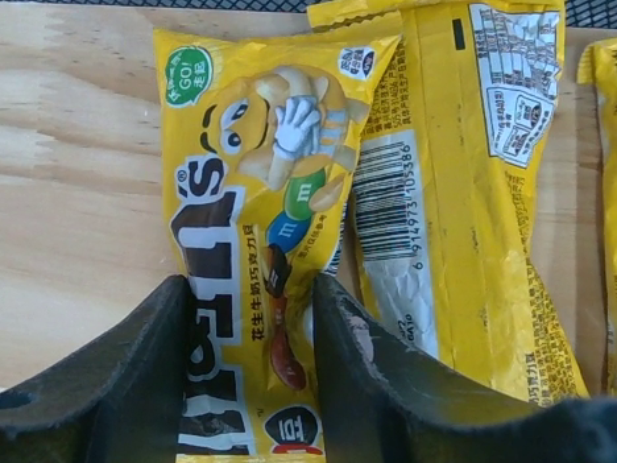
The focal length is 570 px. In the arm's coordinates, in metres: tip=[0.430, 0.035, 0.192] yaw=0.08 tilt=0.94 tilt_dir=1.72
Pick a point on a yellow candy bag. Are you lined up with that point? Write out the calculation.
Yellow candy bag: pixel (269, 95)
Where the gripper would land if it went straight down: (249, 286)
Error right in the image ≈ 0.008 m
Error up in the image ≈ 0.046 m
Image right, in the arm's axes = (cos(yaw), sin(yaw)) = (cos(0.08), sin(0.08)) = (0.997, 0.080)
Image up, in the arm's axes = (-sin(yaw), cos(yaw)) = (-0.080, 0.997)
Move = error right · image right + error up · image up = 0.008 · (0.997, 0.080) + 0.046 · (-0.080, 0.997) = (0.004, 0.047) m
New position = tip + move = (0.430, 0.035) + (0.004, 0.047) = (0.434, 0.082) m
Length of the move = √(0.004² + 0.047²) = 0.047 m
Lined up (within 0.02 m)? 0.047 ≥ 0.02, so no
